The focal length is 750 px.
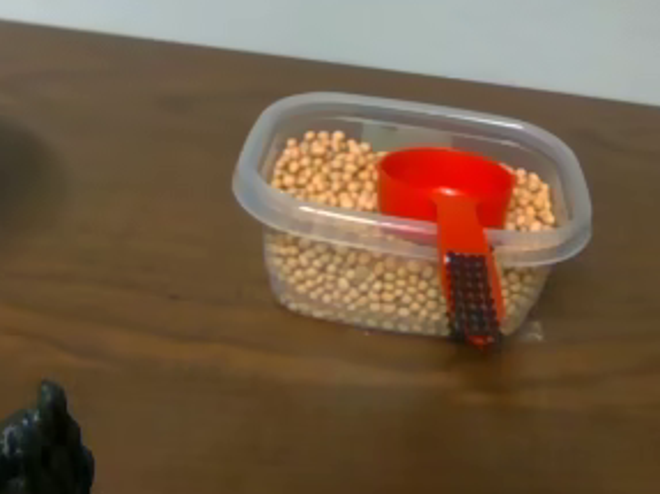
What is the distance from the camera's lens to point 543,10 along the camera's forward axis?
56.9cm

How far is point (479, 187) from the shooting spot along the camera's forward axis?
0.346m

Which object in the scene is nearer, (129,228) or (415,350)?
(415,350)

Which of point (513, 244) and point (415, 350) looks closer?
point (513, 244)

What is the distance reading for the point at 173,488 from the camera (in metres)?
0.284

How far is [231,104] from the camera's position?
0.530 metres

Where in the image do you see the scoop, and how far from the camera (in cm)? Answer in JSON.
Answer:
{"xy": [442, 194], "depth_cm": 31.8}

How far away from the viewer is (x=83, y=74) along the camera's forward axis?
549 mm

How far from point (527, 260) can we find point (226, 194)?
0.201m

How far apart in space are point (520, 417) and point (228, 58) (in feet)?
1.271

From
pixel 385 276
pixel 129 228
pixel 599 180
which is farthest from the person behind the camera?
pixel 599 180

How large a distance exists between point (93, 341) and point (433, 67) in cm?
37.1

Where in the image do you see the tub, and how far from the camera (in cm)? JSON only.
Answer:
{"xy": [254, 187], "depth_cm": 31.4}

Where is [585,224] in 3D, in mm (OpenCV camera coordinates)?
(111, -10, 314)

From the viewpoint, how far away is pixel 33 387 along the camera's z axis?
12.56 inches

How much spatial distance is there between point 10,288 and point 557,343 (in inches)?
10.04

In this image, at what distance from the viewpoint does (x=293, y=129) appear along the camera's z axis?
37.7 centimetres

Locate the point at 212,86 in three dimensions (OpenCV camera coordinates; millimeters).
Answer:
(-83, -117, 552)

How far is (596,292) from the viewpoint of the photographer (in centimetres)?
38.6
